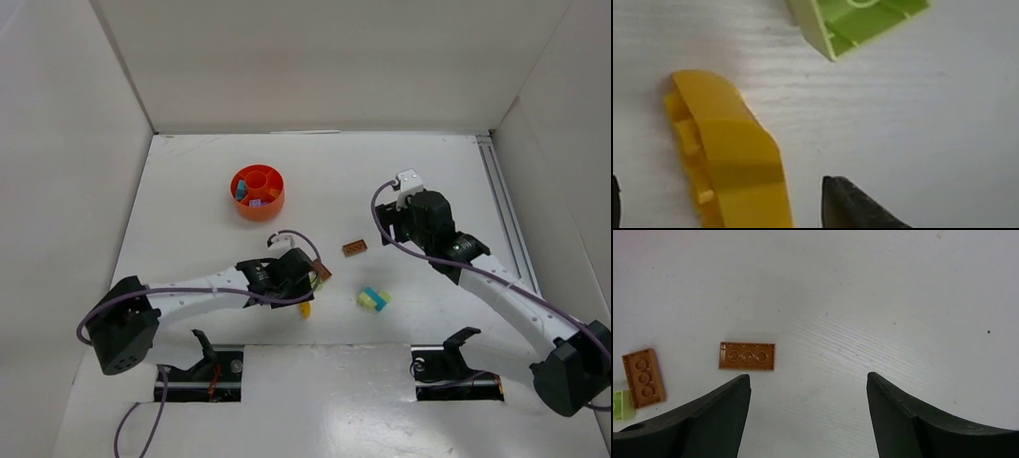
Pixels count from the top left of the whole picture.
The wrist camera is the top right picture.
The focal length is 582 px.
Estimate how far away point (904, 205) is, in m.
0.220
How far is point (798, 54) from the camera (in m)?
0.175
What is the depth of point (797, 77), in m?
0.179
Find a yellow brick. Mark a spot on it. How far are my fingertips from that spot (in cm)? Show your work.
Where the fingertips would meet: at (715, 188), depth ~ 14.9 cm
Yellow brick: at (738, 191), depth ~ 15.3 cm
Forward = object depth - fingertip depth = 15.3 - 14.9 = 0.4 cm
Right of the fingertips ~ 0.6 cm
Down from the fingertips ~ 0.1 cm
Distance = sqrt(forward**2 + right**2 + down**2) = sqrt(0.4**2 + 0.6**2 + 0.1**2) = 0.7 cm
